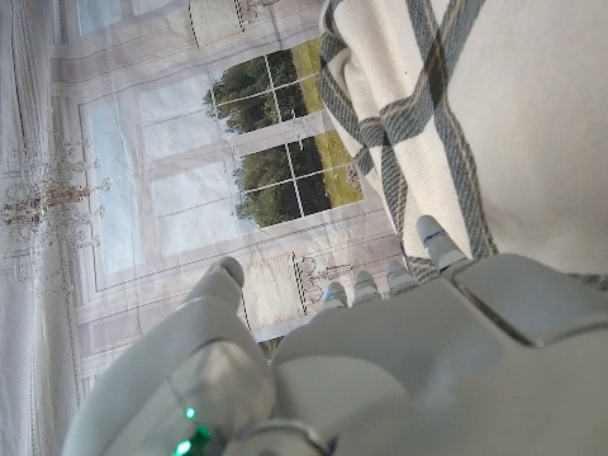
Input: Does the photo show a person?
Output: No
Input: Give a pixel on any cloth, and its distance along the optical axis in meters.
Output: (557,127), 0.115 metres
